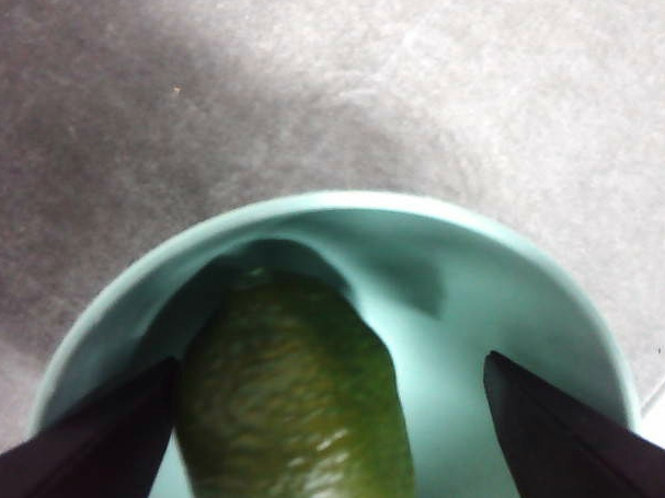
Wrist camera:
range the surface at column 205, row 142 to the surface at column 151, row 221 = 2.7cm.
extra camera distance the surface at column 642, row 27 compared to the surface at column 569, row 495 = 6.6cm.
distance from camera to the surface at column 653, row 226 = 16.4cm.
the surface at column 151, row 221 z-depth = 14.1cm.
